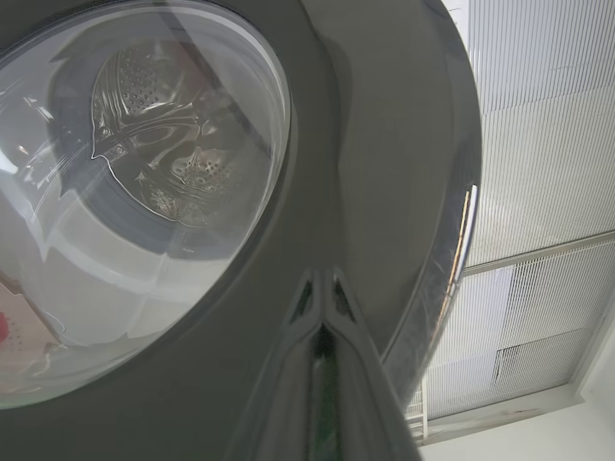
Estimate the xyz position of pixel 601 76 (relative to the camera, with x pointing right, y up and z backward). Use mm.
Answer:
(1248, 656, -1218)

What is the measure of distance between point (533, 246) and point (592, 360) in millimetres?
1222

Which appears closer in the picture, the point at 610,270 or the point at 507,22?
the point at 507,22

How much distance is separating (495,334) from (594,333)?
0.75 m

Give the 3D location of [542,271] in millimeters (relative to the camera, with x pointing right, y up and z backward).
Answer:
(1371, -240, -1765)

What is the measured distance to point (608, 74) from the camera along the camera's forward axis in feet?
3.98

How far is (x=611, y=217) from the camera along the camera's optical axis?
1579mm

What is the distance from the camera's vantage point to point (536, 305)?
1901mm

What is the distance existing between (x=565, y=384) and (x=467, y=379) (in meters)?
0.86

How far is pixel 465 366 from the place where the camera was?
7.120 feet

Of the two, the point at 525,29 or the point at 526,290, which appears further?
the point at 526,290

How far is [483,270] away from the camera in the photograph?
1746 millimetres

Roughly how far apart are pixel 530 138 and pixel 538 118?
90mm

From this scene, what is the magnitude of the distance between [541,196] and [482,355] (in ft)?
3.93

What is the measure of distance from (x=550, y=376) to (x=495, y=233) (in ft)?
5.04

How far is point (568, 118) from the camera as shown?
130.9 centimetres

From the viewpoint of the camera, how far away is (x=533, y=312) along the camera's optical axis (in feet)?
6.35

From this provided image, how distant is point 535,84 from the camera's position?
1237mm

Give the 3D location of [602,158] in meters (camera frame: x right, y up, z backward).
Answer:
(1.424, 0.347, -1.408)

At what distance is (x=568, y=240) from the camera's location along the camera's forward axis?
1.65 meters
